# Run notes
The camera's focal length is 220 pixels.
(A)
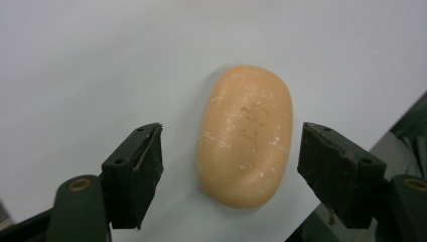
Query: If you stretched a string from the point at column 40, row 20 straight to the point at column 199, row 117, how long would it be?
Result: A string stretched from the point at column 40, row 20 to the point at column 199, row 117 would measure 13.2 cm.
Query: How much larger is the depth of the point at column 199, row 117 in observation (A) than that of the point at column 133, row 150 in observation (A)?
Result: How much farther the point at column 199, row 117 in observation (A) is than the point at column 133, row 150 in observation (A) from the camera: 7.6 cm.
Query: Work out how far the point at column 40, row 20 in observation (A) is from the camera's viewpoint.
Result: The point at column 40, row 20 in observation (A) sits 15.2 cm from the camera.
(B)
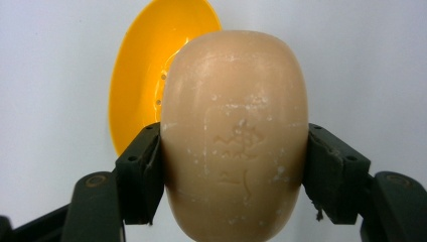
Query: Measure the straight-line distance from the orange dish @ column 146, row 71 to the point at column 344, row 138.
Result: The 3D distance between the orange dish @ column 146, row 71 and the point at column 344, row 138 comes to 16.9 cm.
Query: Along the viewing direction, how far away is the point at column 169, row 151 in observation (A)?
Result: The distance between the lens and the point at column 169, row 151 in observation (A) is 14.4 cm.
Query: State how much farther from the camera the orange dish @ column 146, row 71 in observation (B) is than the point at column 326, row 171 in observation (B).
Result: Depth-wise, the orange dish @ column 146, row 71 in observation (B) exceeds the point at column 326, row 171 in observation (B) by 9.2 cm.
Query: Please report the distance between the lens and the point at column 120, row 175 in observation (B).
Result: Along the camera's viewing axis, the point at column 120, row 175 in observation (B) is 6.8 cm out.
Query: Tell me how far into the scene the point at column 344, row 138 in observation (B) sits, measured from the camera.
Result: Looking through the camera, the point at column 344, row 138 in observation (B) is about 18.1 cm away.
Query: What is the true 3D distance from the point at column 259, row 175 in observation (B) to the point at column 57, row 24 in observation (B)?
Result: The distance of the point at column 259, row 175 in observation (B) from the point at column 57, row 24 in observation (B) is about 24.6 cm.
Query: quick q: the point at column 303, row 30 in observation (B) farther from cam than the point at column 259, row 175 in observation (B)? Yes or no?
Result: Yes
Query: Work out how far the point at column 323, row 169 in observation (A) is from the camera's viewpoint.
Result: The photo places the point at column 323, row 169 in observation (A) at a depth of 7.9 cm.
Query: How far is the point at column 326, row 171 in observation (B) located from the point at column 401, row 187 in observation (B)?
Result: The direct distance between the point at column 326, row 171 in observation (B) and the point at column 401, row 187 in observation (B) works out to 1.9 cm.
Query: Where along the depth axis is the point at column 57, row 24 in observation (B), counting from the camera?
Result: Measured from the camera, the point at column 57, row 24 in observation (B) is 21.3 cm away.
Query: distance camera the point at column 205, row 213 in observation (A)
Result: The point at column 205, row 213 in observation (A) appears at a camera distance of 13.9 cm.
